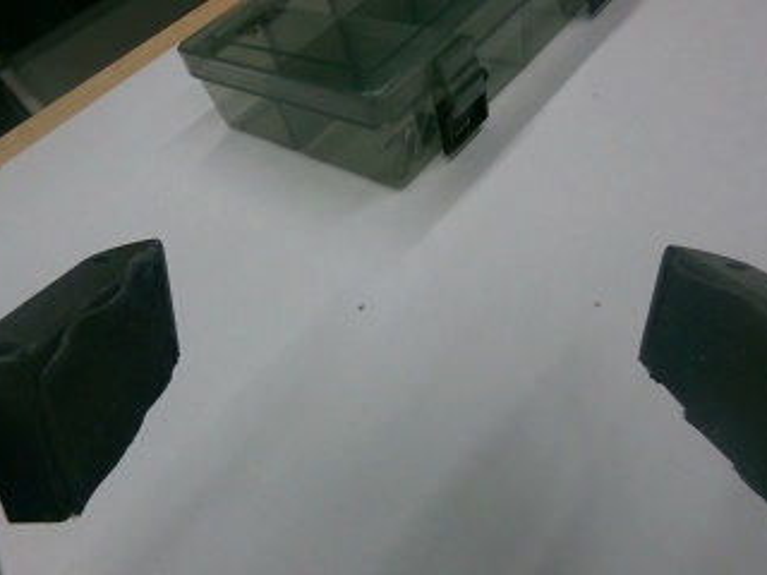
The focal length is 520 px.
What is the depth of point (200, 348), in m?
0.19
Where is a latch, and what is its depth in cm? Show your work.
Pixel: (461, 77)
Edges: (461, 37), (461, 147)
Span in the image = 147 - 37 = 110 px
True span: about 4.2 cm
Distance = focal length * true span / span in the image = 520 * 4.2 / 110 = 19.9 cm
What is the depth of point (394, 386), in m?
0.16
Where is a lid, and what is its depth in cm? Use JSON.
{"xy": [257, 53], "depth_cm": 23.3}
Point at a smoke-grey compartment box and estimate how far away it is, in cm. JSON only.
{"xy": [358, 80], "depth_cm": 18.9}
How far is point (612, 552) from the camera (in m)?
0.12
